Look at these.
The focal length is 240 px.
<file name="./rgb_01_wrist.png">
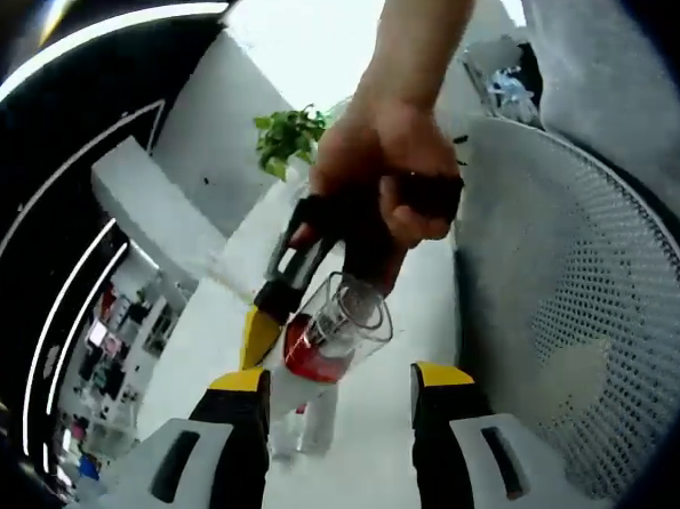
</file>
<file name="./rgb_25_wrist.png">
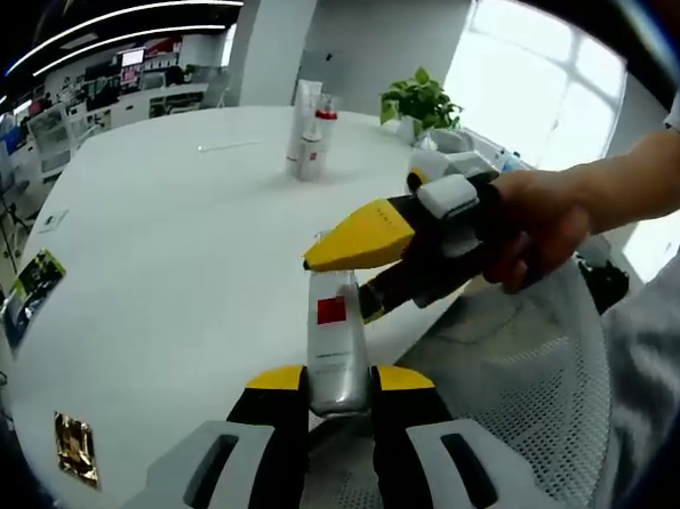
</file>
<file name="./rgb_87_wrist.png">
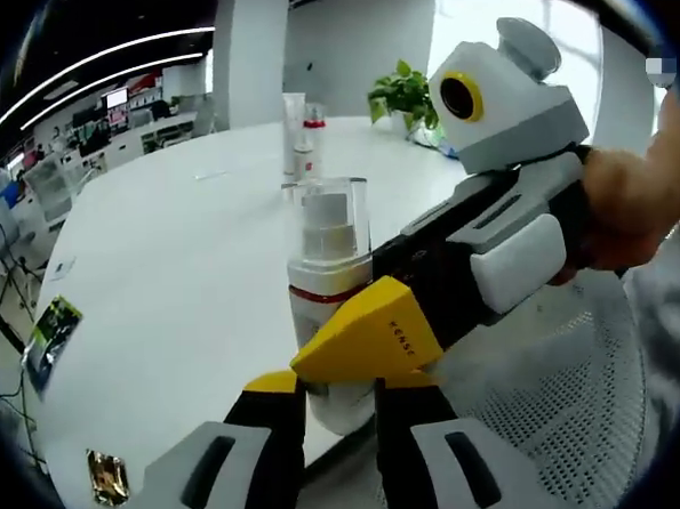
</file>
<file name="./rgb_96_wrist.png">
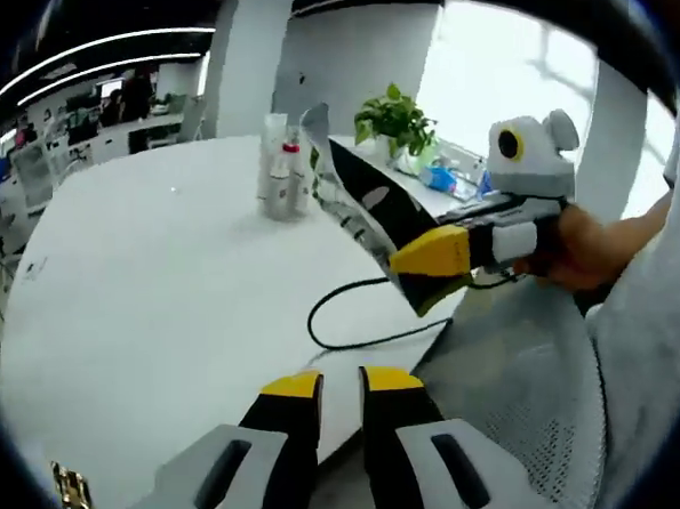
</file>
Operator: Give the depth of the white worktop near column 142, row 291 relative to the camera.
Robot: 23.0 cm.
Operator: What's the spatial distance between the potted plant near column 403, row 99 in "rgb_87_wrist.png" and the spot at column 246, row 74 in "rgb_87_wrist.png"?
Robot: 230.5 cm.
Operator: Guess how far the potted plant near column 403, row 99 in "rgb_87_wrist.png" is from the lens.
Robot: 86.8 cm.
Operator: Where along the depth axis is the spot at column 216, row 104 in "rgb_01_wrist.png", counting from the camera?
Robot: 213.3 cm.
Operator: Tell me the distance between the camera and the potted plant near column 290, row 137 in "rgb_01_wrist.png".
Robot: 94.8 cm.
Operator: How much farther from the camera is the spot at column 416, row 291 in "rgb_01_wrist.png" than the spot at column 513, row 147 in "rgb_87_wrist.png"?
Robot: 19.3 cm.
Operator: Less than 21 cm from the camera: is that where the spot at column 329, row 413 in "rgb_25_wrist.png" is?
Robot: Yes.
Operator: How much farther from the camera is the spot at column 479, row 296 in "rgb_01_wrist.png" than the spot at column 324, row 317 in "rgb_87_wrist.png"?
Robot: 12.5 cm.
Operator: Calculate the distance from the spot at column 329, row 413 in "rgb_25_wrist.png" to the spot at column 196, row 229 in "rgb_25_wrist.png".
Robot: 28.4 cm.
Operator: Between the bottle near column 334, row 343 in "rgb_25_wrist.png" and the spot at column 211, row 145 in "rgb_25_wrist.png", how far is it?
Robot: 59.1 cm.
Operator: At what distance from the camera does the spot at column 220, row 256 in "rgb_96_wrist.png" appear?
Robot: 32.0 cm.
